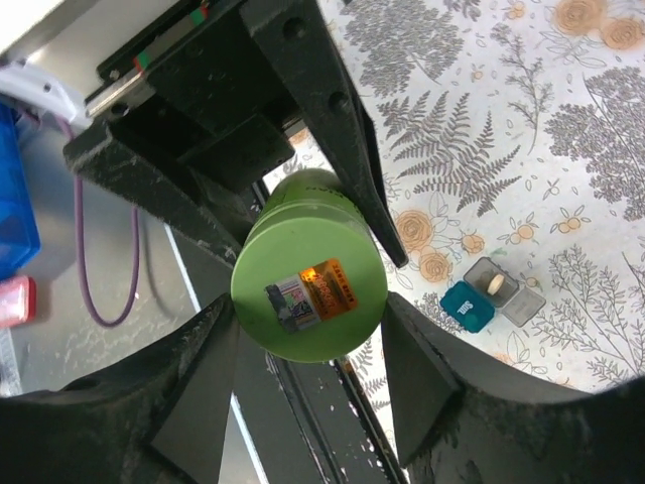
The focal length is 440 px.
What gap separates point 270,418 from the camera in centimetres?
44.2

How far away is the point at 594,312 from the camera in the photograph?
13.61 inches

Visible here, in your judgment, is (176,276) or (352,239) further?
(176,276)

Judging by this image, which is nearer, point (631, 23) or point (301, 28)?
point (301, 28)

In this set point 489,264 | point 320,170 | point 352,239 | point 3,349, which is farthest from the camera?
point 3,349

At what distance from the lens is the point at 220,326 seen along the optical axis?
0.374 ft

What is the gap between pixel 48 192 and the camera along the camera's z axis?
2.164ft

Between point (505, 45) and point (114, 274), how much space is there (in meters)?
0.525

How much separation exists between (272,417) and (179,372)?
0.392 metres

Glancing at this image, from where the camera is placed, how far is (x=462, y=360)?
3.37 inches

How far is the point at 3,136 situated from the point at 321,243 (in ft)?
2.567

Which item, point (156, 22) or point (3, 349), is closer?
point (156, 22)

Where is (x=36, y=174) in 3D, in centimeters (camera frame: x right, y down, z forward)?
(-45.6, -10.7, 68.0)

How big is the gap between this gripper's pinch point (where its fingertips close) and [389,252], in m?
0.059

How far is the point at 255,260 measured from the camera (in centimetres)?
13.4

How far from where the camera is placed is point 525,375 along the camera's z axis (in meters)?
0.078

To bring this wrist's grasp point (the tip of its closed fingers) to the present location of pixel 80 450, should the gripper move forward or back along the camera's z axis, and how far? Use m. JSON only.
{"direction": "back", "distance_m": 0.098}

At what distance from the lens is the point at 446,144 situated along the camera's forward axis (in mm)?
416

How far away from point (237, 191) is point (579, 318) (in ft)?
0.954

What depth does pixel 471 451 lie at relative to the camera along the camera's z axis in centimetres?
6.0

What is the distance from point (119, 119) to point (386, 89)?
0.344 metres

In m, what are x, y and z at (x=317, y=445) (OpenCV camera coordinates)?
(-0.005, 0.197, 0.419)

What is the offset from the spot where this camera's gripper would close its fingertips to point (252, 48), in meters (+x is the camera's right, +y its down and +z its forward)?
(-0.020, -0.088, 0.003)

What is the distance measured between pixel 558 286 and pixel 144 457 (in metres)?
0.368

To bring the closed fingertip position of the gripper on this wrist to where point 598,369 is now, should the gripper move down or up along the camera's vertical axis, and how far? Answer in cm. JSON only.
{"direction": "down", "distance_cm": 7.9}

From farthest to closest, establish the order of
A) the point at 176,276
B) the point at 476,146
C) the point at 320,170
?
the point at 176,276, the point at 476,146, the point at 320,170

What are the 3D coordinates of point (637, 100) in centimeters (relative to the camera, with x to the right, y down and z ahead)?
(25.5, -11.5, 35.7)
